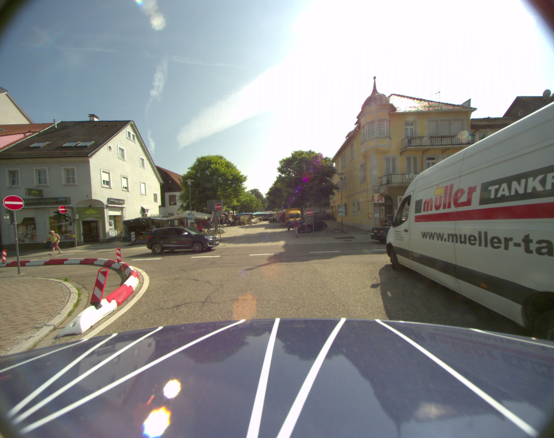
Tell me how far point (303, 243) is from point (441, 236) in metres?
11.2

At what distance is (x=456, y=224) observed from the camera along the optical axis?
293cm

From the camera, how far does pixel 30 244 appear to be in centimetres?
1654

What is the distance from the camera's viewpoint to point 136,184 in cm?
2257

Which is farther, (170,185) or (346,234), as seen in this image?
(170,185)

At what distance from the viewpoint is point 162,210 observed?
1214 inches

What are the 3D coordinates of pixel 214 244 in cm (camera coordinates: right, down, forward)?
(-384, 143, 1168)

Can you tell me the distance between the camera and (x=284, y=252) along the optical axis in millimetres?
10827

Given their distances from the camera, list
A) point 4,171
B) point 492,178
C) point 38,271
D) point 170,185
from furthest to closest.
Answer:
point 170,185
point 4,171
point 38,271
point 492,178

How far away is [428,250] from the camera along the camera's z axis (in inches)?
145

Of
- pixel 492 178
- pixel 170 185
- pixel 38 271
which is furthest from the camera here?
pixel 170 185

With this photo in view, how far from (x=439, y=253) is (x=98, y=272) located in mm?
11385

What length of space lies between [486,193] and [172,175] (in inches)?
1432

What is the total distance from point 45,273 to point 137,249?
6.44m

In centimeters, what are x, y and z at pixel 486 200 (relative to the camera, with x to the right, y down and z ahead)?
(259, -26, 242)

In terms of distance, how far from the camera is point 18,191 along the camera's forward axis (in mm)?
16363

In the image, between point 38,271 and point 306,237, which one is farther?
point 306,237

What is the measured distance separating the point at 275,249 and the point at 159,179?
2460 cm

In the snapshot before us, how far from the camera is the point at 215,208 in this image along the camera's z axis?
20777mm

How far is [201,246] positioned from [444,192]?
11.0 metres

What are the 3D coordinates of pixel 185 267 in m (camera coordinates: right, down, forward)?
(-3.90, 1.93, 8.23)

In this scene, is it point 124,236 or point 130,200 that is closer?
point 124,236

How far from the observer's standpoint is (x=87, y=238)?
2013 centimetres
